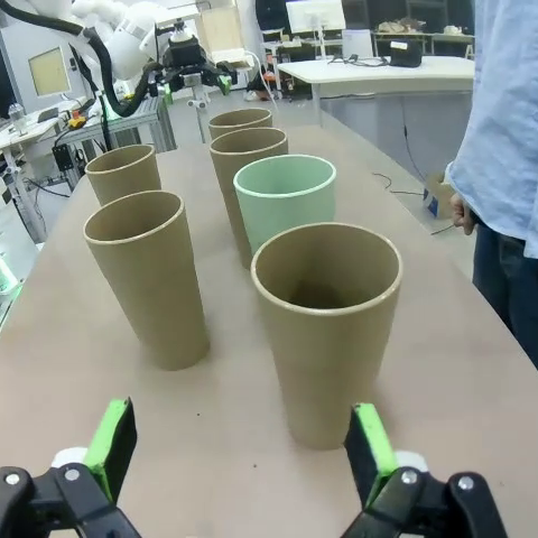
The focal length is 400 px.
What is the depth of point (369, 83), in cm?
148.9
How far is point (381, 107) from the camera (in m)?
4.102
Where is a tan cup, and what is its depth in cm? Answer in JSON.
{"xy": [326, 279], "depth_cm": 27.8}
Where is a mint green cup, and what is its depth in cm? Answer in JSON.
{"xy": [288, 179], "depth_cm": 37.2}
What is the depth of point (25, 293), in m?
0.573
